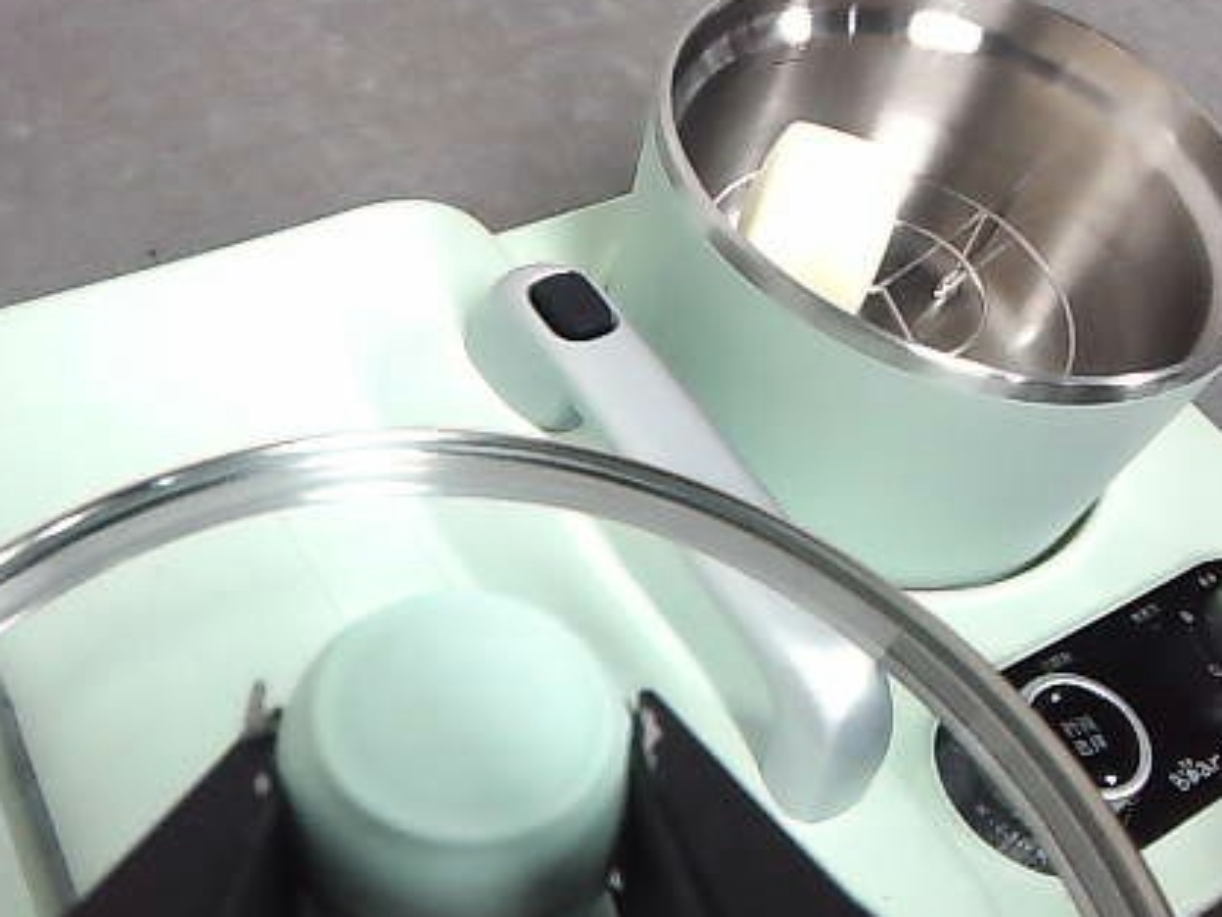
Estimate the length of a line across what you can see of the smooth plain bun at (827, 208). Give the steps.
Physical size ≈ 3.9 cm
Edges: (761, 170), (888, 243)
Size in the image = √((888 − 761)² + (243 − 170)²) = 146 px
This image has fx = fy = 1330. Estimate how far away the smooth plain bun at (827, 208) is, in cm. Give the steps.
Distance from the camera = focal length × physical size ÷ size in the image = 1330 × 3.9 ÷ 146 = 35.5 cm
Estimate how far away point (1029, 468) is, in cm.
31.8
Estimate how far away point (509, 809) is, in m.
0.096
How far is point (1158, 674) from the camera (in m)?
0.347
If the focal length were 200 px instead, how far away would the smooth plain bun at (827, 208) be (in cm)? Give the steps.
Distance from the camera = focal length × physical size ÷ size in the image = 200 × 3.9 ÷ 146 = 5.3 cm
